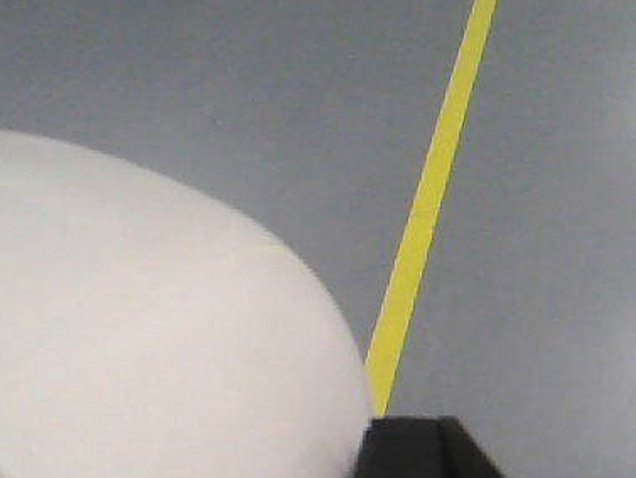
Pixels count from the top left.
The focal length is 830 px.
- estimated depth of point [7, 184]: 0.1 metres.
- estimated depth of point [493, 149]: 1.7 metres.
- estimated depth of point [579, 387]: 1.3 metres.
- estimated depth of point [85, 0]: 2.3 metres.
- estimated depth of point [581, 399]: 1.3 metres.
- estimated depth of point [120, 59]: 2.1 metres.
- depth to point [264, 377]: 0.1 metres.
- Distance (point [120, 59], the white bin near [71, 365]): 2.1 metres.
